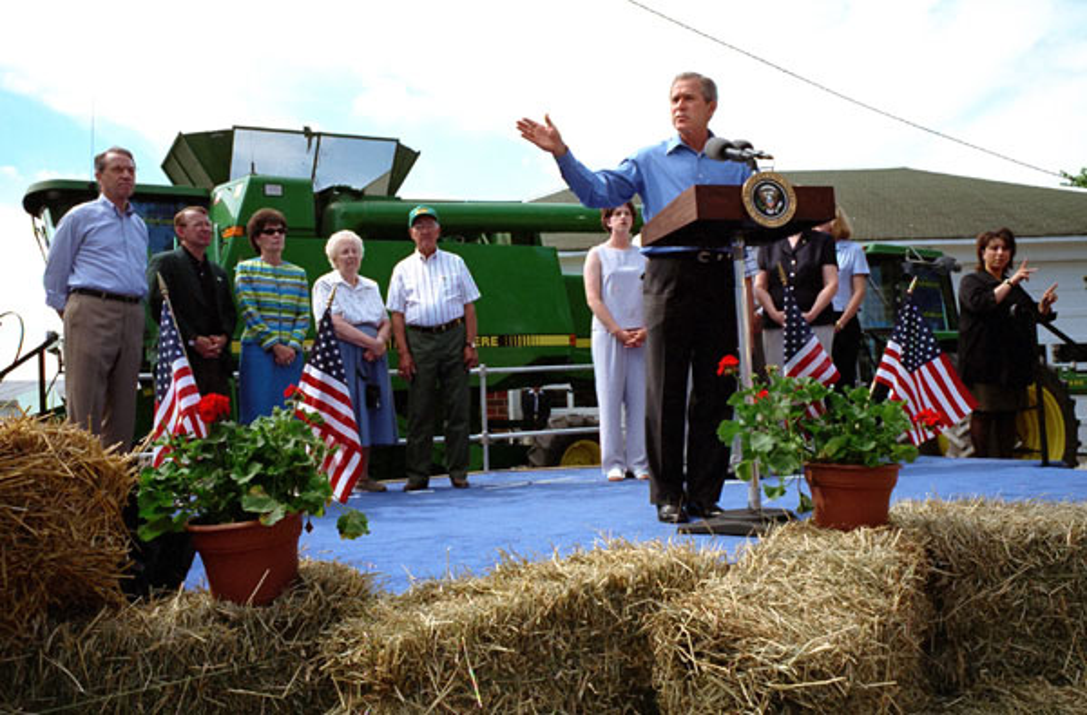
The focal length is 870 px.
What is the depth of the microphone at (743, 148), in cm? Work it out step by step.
Edges: (703, 149), (773, 158)
True size parallel to the image plane ≈ 24.3 cm
Size in the image = √((773 − 703)² + (158 − 149)²) = 71 px
Depth = focal length × true size ÷ size in the image = 870 × 24.3 ÷ 71 = 297.8 cm
